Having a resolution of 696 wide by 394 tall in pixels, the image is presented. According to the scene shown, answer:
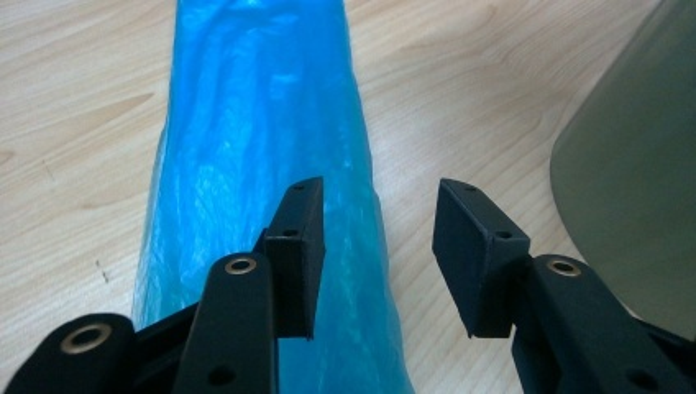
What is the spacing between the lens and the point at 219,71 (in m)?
0.217

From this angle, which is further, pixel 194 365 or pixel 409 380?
pixel 409 380

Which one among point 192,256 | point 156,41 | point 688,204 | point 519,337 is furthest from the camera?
point 156,41

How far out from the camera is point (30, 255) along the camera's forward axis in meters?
0.156

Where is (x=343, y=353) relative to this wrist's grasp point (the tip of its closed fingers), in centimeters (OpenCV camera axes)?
(-1.1, 5.6, 3.1)

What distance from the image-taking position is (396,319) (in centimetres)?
15.5

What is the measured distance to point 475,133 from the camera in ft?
0.692

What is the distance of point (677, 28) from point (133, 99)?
9.87 inches

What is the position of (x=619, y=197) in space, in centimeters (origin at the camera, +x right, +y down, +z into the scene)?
(11.7, 0.0, 15.2)

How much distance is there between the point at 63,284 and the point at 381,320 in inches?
5.38

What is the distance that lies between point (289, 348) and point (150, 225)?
0.089 meters

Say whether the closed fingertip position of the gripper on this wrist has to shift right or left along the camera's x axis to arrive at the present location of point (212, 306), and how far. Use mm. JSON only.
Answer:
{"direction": "left", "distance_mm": 33}

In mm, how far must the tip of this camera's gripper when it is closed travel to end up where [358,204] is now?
66

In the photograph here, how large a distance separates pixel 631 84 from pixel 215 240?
0.626ft

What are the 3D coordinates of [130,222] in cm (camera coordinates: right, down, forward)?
(-10.2, 1.2, 16.7)

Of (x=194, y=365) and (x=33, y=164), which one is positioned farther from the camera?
(x=33, y=164)

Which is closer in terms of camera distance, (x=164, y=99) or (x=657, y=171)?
(x=657, y=171)

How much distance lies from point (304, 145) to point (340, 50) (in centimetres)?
8.2

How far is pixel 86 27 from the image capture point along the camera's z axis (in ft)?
0.747

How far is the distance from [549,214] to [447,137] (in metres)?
0.069

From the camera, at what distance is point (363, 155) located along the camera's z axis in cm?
19.5

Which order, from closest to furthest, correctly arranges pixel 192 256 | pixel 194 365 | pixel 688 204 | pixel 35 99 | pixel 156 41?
pixel 194 365
pixel 688 204
pixel 192 256
pixel 35 99
pixel 156 41

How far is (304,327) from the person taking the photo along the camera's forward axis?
0.259 ft

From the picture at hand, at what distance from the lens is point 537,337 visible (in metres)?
0.066

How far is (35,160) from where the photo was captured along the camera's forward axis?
0.585 feet

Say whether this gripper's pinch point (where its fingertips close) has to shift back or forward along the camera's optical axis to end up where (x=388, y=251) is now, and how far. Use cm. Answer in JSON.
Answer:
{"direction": "forward", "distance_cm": 5.7}

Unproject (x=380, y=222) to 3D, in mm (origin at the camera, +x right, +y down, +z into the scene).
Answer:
(16, 12, 177)
